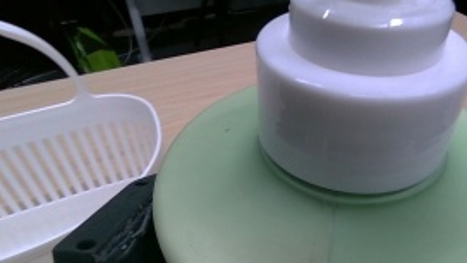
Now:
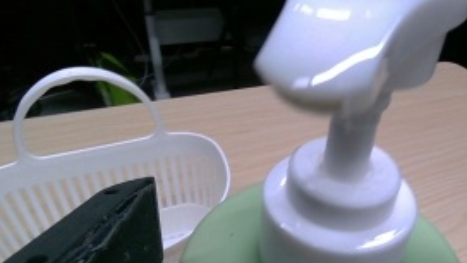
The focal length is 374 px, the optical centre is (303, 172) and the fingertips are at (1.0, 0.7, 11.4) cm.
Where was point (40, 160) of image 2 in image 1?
out of view
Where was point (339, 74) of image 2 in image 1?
out of view
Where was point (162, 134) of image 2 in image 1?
[87, 98]
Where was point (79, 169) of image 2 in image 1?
out of view
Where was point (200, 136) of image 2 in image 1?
[133, 98]
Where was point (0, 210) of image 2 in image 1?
out of view
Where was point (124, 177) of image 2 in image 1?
[50, 151]
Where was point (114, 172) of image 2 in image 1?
[35, 146]
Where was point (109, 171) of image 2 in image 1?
[28, 144]
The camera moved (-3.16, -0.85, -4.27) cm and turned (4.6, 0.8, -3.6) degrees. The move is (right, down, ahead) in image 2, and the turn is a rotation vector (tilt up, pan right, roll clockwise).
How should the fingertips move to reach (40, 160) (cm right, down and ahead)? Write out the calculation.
In image 1: out of view, so can't triangulate
Estimated depth: about 25.0 cm
Right of the camera: about -17.8 cm
Down from the camera: about -0.8 cm
Offset = (right, down, depth) - fingertips = (-17.8, -0.8, 25.0) - (1.0, 0.7, 11.4) = (-18.8, -1.5, 13.6) cm
Would the fingertips close on that exact spot? no
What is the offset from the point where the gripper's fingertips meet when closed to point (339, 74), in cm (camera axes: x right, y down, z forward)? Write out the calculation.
In image 1: out of view, so can't triangulate
Estimated depth: about 6.5 cm
Right of the camera = (x - centre x) * depth / focal length = (339 - 303) * 6.5 / 374 = 0.6 cm
Down from the camera = (y - centre y) * depth / focal length = (74 - 172) * 6.5 / 374 = -1.7 cm
Offset = (right, down, depth) - fingertips = (0.6, -1.7, 6.5) - (1.0, 0.7, 11.4) = (-0.4, -2.4, -4.9) cm
Would the fingertips close on that exact spot? no
